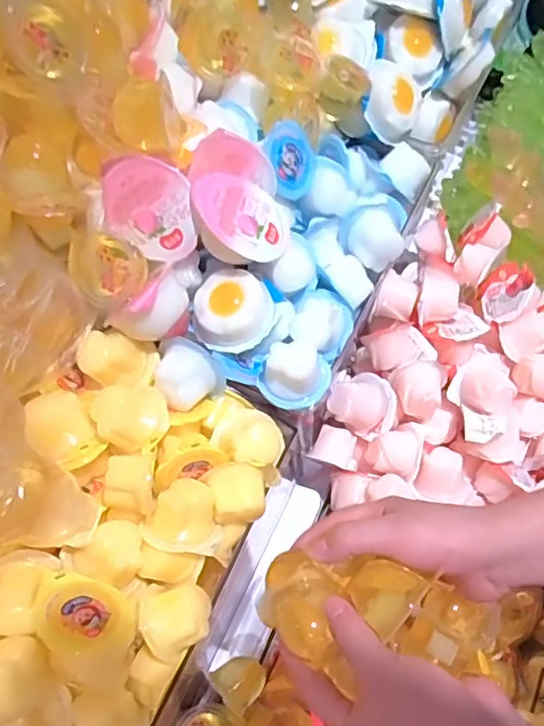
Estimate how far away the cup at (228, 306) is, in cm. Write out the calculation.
Opposite edges: (233, 268), (233, 354)
Real size: about 6.8 cm
Apparent size = 354 - 268 = 86 px
Focal length: about 600 px
Distance = focal length * real size / apparent size = 600 * 6.8 / 86 = 47.4 cm
